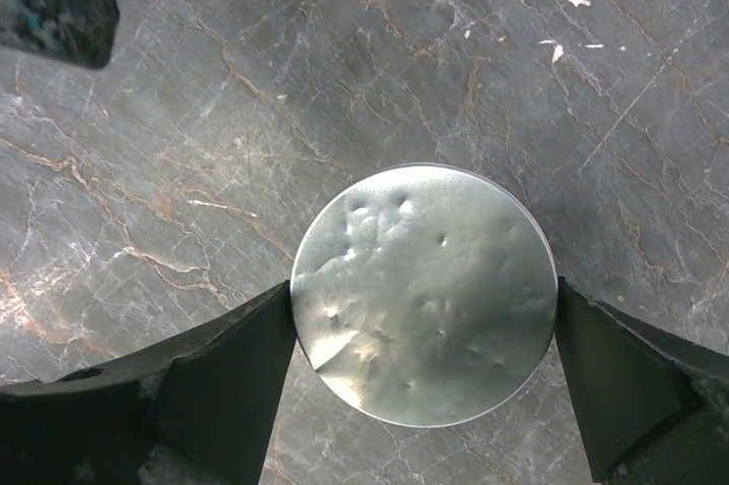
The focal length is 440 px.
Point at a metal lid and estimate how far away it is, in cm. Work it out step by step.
Location: (423, 285)
Opposite edges: (291, 295), (556, 295)
Apparent span = 556 − 291 = 265 px
Real span ≈ 8.0 cm
Depth = focal length × real span ÷ apparent span = 440 × 8.0 ÷ 265 = 13.3 cm
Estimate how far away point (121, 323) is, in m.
0.217
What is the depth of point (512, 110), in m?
0.205
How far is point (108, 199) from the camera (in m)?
0.208
